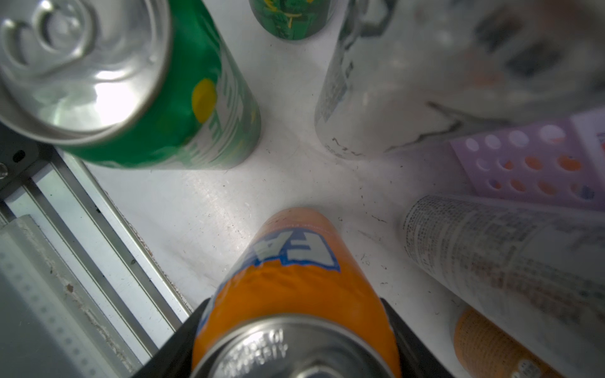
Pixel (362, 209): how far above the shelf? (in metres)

About 0.000 meters

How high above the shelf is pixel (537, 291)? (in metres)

About 0.097 meters

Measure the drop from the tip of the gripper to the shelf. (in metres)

About 0.076 meters

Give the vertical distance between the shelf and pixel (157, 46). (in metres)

About 0.113 meters

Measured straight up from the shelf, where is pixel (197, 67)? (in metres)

About 0.105 meters

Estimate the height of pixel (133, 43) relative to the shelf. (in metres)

About 0.114 meters

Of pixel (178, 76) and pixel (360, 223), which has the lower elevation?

Pixel (360, 223)

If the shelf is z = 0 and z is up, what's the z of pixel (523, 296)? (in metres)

About 0.094 meters

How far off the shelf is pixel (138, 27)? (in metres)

About 0.114 meters

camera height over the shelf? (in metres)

About 0.167 meters

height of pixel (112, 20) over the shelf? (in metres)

About 0.115 meters

